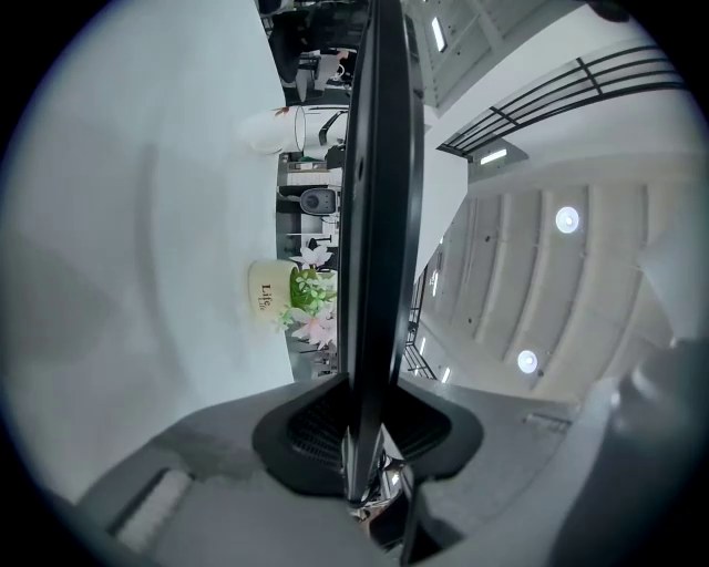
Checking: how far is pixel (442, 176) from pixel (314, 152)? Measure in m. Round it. In the real scene, pixel (442, 176) and pixel (314, 152) are separated by 2.4m, point to point.
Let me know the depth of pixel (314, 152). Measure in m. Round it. Pixel (314, 152) sits 2.0m from the camera.
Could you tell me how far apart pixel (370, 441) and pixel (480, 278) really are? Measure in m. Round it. Measured point to point, pixel (370, 441) and pixel (480, 278) are 6.1m apart.
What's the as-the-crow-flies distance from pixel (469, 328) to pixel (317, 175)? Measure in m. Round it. Taking depth into account, pixel (469, 328) and pixel (317, 175) are 6.1m apart.
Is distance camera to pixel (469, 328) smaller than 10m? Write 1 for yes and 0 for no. 1
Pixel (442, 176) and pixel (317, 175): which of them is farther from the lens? Comparing pixel (317, 175) and pixel (442, 176), the more distant object is pixel (442, 176).
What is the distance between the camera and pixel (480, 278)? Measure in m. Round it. Pixel (480, 278) appears at a camera distance of 4.7m.
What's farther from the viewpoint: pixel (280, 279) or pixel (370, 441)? Of pixel (280, 279) and pixel (370, 441), the one farther from the camera is pixel (280, 279).
